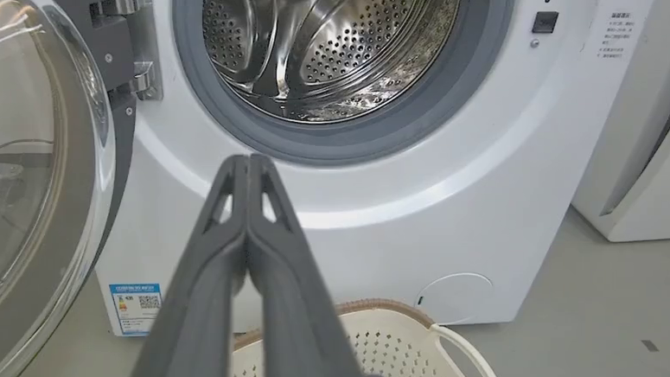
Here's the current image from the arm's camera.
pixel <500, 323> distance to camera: 755 mm
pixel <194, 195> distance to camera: 475 mm
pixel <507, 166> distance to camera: 532 mm
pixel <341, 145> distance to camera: 501 mm
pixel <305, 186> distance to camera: 517 mm
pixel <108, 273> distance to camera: 524 mm
